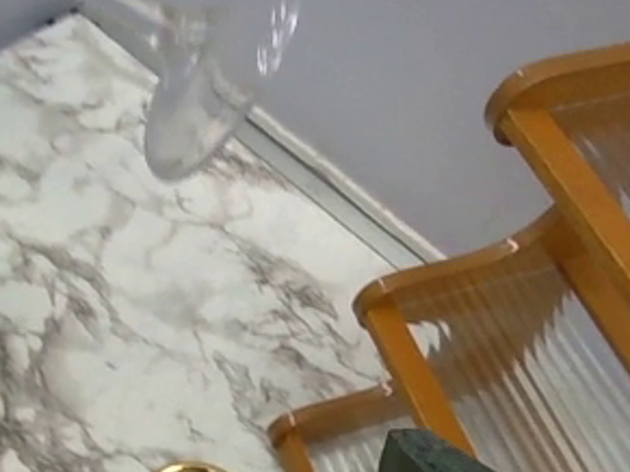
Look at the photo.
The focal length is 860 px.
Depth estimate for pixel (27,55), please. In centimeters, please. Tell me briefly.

Pixel (27,55) appears at a camera distance of 82.7 centimeters.

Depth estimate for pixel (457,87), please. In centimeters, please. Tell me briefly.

Pixel (457,87) appears at a camera distance of 63.4 centimeters.

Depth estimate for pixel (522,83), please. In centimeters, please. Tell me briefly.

Pixel (522,83) appears at a camera distance of 38.6 centimeters.

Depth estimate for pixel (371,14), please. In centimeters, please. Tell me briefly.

Pixel (371,14) appears at a camera distance of 65.9 centimeters.

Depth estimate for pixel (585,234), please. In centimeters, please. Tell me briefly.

Pixel (585,234) appears at a camera distance of 35.7 centimeters.

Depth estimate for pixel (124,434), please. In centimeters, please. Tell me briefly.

Pixel (124,434) appears at a camera distance of 58.2 centimeters.

